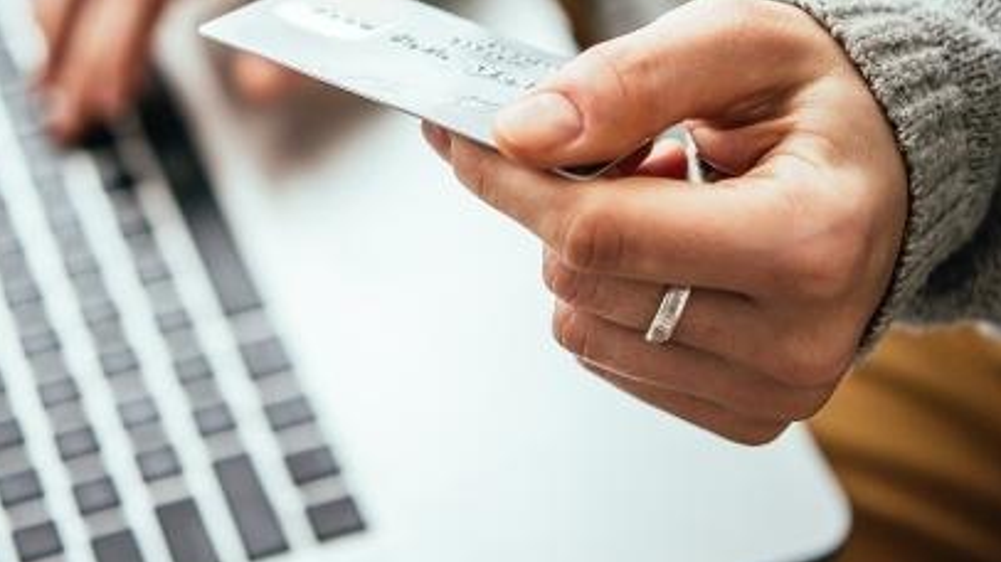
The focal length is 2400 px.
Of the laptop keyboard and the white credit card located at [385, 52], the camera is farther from the laptop keyboard.
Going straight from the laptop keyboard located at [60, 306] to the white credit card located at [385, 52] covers 23.5 centimetres.
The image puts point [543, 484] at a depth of 67.2 centimetres.
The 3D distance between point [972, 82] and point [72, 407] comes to 27.5 centimetres.
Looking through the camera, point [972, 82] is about 55.6 centimetres away.
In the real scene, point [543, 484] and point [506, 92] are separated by 19.6 centimetres, point to point.
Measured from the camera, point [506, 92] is 50.7 centimetres away.
